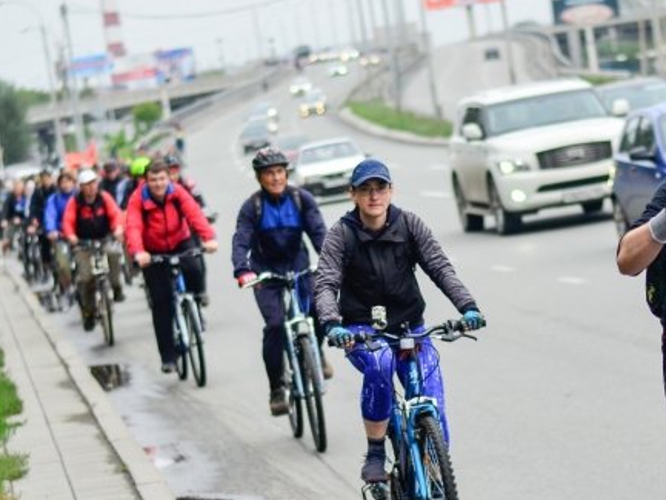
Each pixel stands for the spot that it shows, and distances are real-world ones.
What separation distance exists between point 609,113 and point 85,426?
17.6 meters

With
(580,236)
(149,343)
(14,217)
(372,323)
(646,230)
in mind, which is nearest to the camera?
(646,230)

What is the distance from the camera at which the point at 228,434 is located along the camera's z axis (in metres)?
14.9

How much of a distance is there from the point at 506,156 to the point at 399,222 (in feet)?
66.2

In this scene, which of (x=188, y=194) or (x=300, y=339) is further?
(x=188, y=194)

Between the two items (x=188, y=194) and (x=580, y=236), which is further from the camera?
(x=580, y=236)

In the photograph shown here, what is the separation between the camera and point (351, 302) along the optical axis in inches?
391

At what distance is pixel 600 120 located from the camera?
99.7ft

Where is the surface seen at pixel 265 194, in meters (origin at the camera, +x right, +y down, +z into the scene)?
(-0.45, -0.37, 14.24)

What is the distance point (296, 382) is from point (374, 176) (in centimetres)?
467

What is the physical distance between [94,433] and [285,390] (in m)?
1.36

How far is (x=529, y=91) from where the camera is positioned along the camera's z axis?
31.4 metres

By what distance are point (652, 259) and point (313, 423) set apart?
776cm

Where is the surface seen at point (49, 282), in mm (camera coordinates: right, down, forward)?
(-4135, 474, 31300)

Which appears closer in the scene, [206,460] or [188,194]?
[206,460]

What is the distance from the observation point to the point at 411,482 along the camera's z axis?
9.41 m

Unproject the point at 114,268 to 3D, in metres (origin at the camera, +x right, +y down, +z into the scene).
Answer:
(-2.62, 0.22, 25.68)

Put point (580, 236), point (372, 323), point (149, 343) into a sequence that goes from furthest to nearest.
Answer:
point (580, 236)
point (149, 343)
point (372, 323)

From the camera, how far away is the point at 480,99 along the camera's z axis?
31.9 meters

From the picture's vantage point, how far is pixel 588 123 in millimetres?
30284

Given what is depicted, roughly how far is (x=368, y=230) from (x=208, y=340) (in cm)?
1233

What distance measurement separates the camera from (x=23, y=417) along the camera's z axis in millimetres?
15921

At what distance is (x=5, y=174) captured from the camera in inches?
2566
